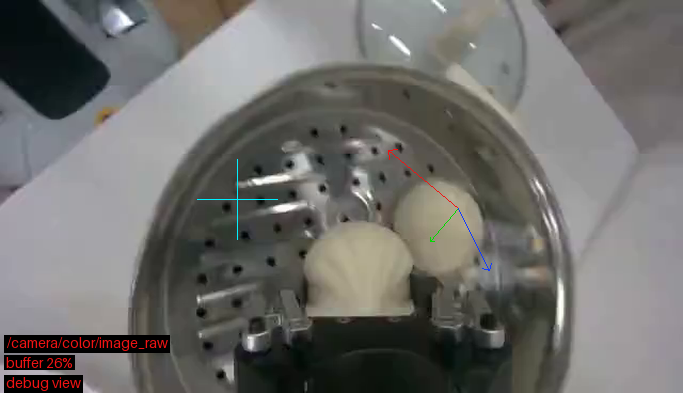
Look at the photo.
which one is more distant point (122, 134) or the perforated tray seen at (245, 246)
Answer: point (122, 134)
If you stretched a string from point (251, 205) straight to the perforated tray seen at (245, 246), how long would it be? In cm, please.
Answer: 3.0
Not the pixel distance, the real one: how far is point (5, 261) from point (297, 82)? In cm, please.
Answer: 33.7
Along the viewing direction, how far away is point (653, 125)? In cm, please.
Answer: 66.4
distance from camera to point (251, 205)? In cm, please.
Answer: 25.9
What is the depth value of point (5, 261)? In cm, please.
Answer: 32.7
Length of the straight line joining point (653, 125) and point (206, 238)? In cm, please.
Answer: 81.9
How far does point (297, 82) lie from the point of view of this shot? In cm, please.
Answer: 20.6
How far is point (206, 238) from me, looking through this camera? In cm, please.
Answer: 24.5
